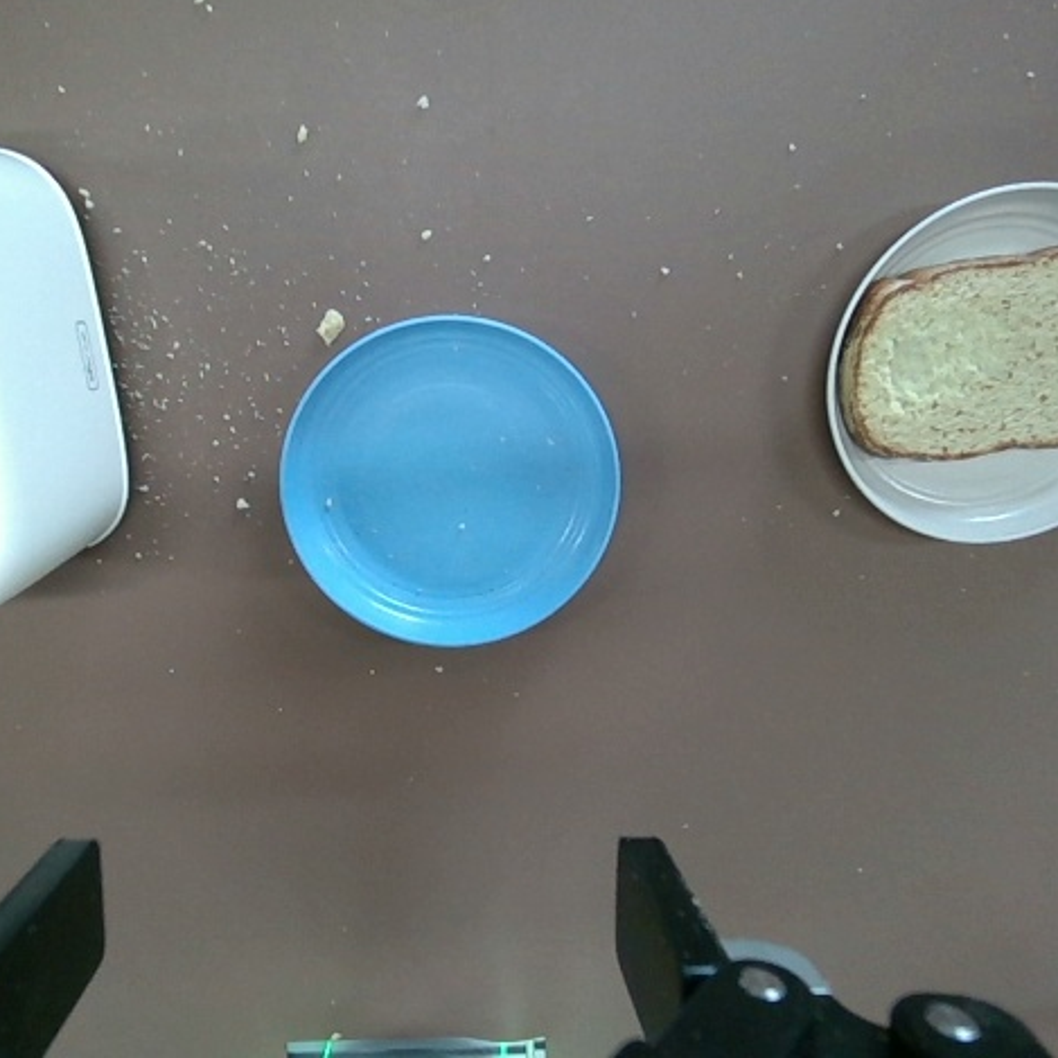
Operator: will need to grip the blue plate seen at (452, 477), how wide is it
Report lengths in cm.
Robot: 19.9 cm
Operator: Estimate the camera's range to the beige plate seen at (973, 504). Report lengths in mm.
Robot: 518 mm
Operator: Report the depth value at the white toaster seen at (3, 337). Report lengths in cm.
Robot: 39.1 cm
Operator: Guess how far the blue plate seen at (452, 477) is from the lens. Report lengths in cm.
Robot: 52.8 cm
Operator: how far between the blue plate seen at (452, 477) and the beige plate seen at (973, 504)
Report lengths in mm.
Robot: 312 mm
